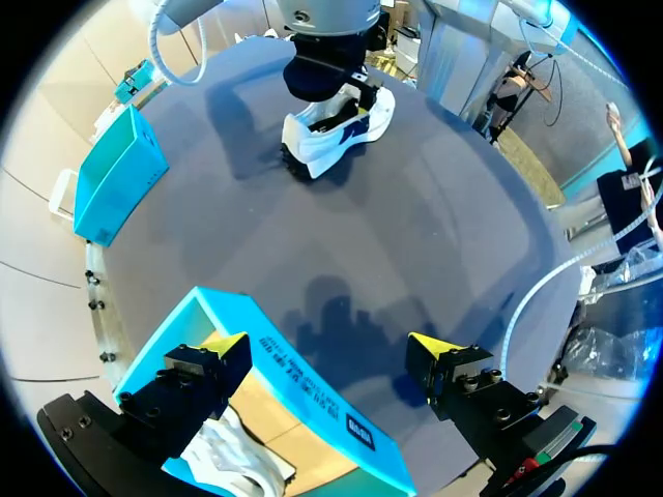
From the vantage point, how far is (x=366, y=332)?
1.033 ft

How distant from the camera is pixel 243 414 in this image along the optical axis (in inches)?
10.98

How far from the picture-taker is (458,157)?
15.21 inches

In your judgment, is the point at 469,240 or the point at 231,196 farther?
the point at 231,196

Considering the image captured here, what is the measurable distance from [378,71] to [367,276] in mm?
601

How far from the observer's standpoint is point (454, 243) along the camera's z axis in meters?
0.342

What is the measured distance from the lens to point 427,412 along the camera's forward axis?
0.894ft

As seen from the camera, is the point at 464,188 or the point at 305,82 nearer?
the point at 305,82

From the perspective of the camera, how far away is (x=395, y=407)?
28.0cm

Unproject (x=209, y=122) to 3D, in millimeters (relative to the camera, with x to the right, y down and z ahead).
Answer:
(-324, -354, 449)

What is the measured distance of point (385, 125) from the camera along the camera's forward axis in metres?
0.392

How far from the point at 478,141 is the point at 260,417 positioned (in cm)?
74.7

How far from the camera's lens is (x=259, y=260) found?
0.350 metres

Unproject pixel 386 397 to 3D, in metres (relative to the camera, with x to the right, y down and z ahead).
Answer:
(0.091, 0.228, 0.286)

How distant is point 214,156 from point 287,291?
0.348m

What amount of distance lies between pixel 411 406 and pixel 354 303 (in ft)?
0.677

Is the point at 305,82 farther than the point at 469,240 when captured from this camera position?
No

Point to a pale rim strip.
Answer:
[96,312]
